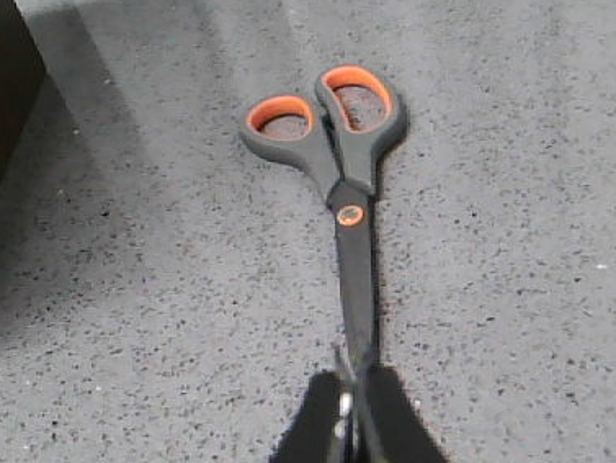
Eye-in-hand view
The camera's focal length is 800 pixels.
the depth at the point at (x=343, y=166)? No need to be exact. 35 cm from the camera.
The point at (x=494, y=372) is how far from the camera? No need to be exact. That's 26 cm.
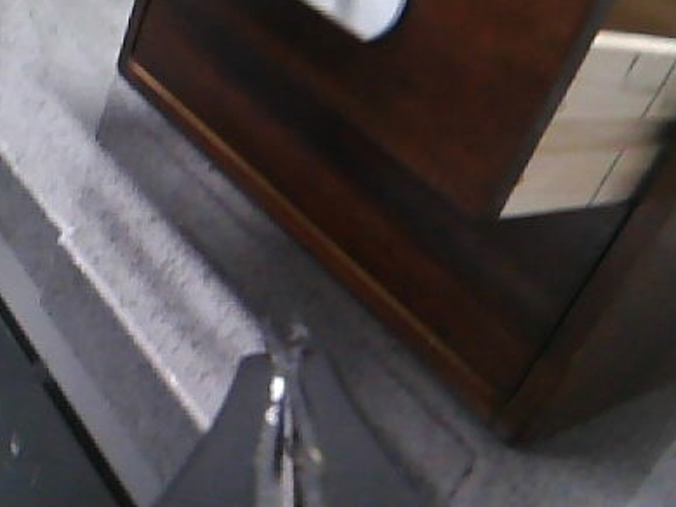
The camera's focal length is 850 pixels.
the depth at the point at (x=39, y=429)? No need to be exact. 39 cm from the camera.
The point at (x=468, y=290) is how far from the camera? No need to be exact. That's 37 cm.
